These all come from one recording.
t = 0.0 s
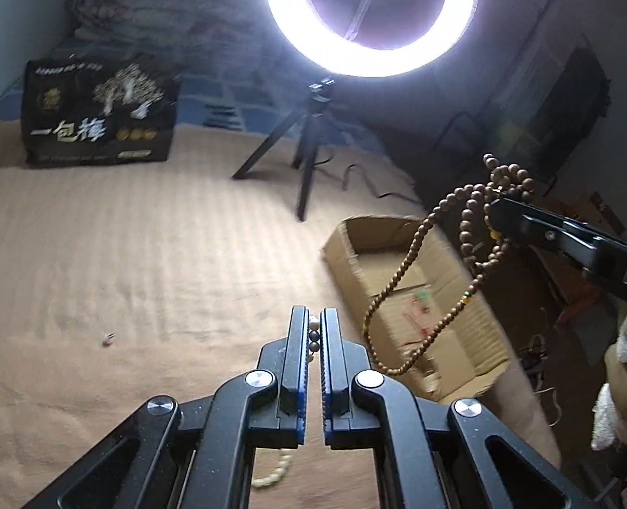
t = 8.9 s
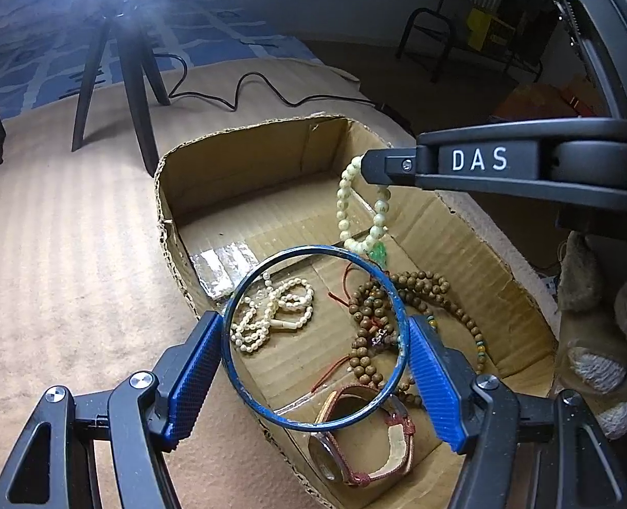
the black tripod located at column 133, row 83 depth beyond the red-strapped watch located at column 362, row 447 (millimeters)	52
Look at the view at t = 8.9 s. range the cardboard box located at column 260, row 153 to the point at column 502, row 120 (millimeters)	1462
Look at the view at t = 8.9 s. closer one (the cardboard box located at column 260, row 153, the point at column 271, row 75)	cardboard box located at column 260, row 153
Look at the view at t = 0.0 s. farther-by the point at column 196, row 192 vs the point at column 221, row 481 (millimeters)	367
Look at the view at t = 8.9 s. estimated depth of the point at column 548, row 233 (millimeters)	889
